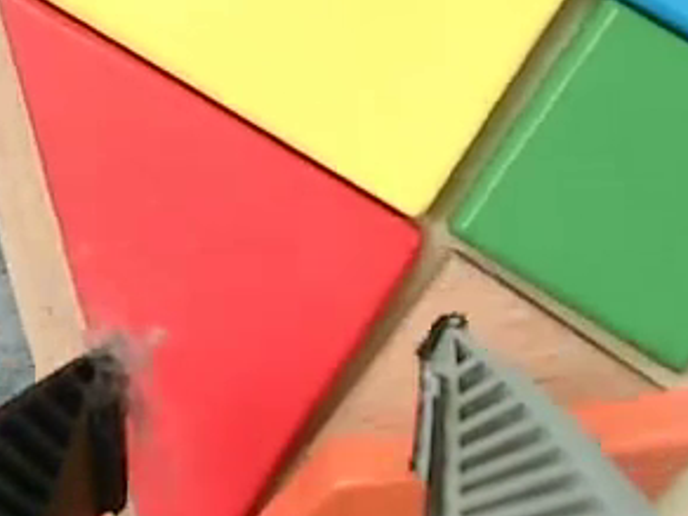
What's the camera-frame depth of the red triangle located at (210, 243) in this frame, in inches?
The depth is 6 in.
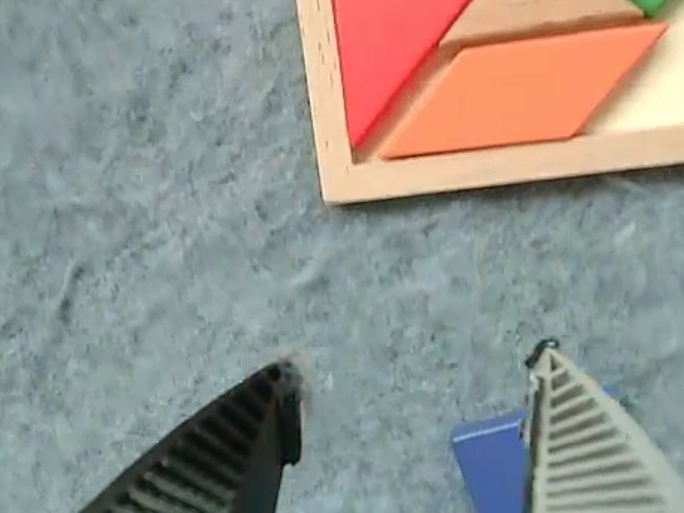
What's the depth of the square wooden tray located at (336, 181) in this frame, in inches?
The depth is 7 in.
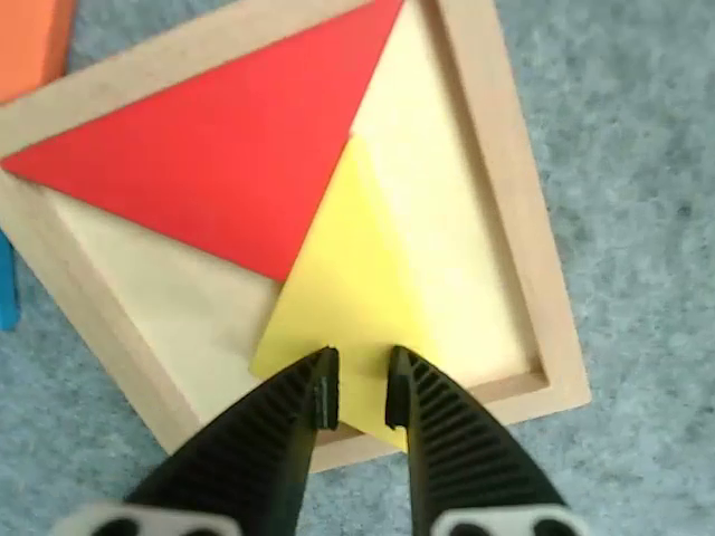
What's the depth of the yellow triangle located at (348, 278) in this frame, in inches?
The depth is 5 in.
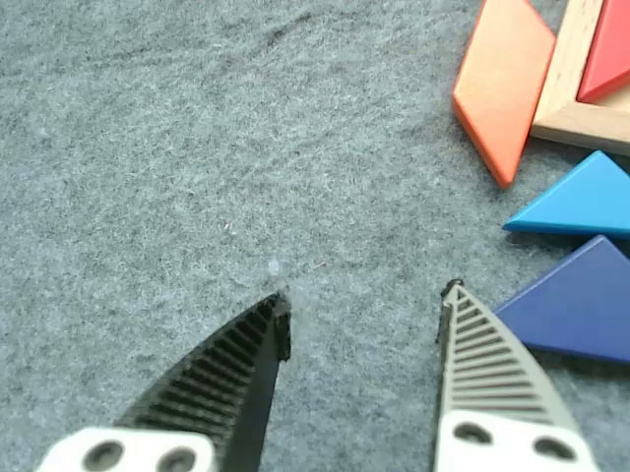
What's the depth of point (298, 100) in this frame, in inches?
The depth is 7 in.
